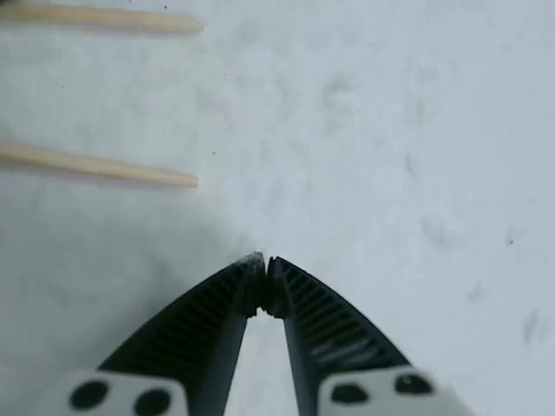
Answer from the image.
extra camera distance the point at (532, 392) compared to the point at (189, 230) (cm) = 4.4
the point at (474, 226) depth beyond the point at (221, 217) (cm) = 3.9
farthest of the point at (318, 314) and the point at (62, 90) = point at (62, 90)
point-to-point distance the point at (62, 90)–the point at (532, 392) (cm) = 23.4
